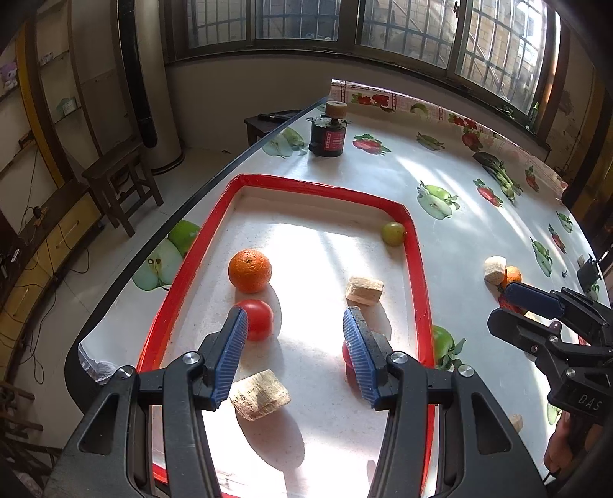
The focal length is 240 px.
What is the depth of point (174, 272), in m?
0.209
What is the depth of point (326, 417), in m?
0.138
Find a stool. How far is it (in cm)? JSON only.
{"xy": [115, 161], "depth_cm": 96.4}
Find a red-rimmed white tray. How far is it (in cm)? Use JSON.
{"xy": [418, 268], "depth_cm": 20.2}
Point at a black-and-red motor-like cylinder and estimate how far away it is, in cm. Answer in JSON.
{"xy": [328, 132], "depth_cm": 33.3}
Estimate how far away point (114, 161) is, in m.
0.968
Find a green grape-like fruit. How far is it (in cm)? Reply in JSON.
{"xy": [393, 233], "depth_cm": 23.7}
